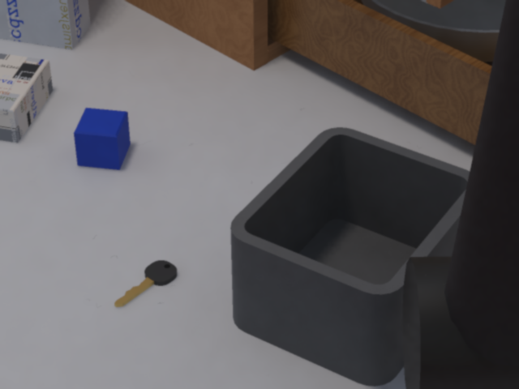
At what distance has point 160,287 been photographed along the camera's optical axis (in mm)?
839

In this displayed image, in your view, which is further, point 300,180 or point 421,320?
point 300,180

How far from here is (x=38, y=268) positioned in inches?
33.60

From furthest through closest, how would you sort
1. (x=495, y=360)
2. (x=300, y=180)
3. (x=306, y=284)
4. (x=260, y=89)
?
1. (x=260, y=89)
2. (x=300, y=180)
3. (x=306, y=284)
4. (x=495, y=360)

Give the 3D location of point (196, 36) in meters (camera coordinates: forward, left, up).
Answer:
(1.062, 0.050, 0.125)

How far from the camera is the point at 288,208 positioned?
82.1cm

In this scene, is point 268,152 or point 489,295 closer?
point 489,295

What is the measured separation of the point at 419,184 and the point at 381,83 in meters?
0.157

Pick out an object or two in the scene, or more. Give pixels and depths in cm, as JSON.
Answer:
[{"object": "bin", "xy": [352, 231], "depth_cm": 87.5}, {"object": "cube", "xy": [102, 138], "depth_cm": 91.6}]

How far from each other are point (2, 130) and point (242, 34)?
197mm

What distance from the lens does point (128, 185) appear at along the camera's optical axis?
0.919 meters

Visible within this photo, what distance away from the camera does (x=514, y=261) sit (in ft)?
1.754

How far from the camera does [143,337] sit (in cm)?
80.5

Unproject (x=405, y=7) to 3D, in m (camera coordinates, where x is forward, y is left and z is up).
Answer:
(1.052, -0.114, 0.146)

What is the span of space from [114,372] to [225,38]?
13.51 inches

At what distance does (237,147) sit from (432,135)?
140mm

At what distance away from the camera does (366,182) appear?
2.802ft

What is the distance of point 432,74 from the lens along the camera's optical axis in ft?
3.037
